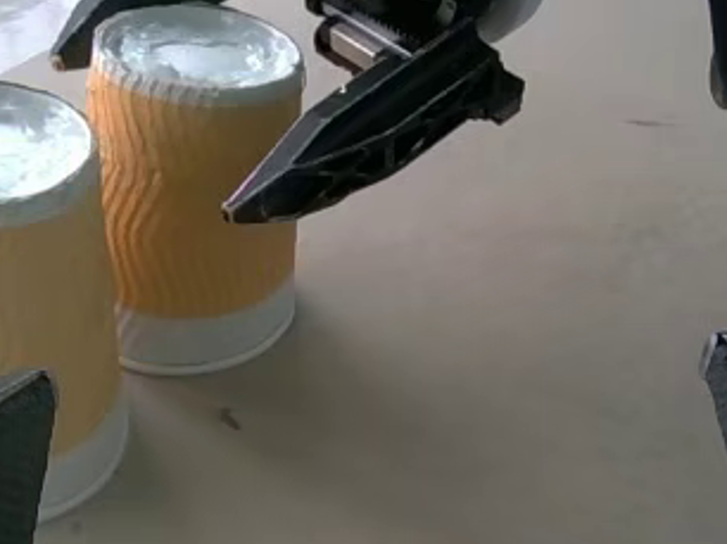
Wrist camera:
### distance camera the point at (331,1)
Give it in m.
The depth is 0.268 meters.

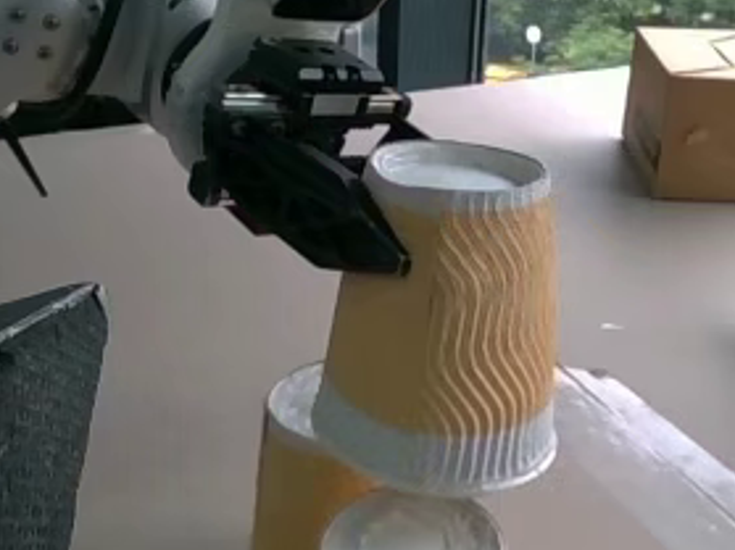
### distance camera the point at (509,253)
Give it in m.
The depth is 0.275 meters.

